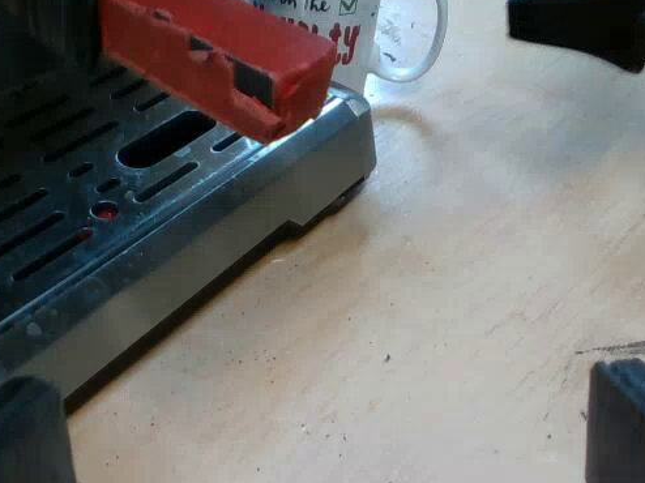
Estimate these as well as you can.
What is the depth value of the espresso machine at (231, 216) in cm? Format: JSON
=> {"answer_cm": 34.2}
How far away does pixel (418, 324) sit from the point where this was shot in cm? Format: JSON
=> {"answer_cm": 36.9}
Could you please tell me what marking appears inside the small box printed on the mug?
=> A green check mark
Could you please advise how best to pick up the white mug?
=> Grasp it by its handle and keep it upright, in case there is liquid inside.
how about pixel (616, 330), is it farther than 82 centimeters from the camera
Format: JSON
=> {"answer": false}
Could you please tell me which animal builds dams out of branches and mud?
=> The beaver
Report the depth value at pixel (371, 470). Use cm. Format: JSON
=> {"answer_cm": 30.7}
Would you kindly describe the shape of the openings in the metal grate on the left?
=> Most of them are elongated slots with rounded ends.
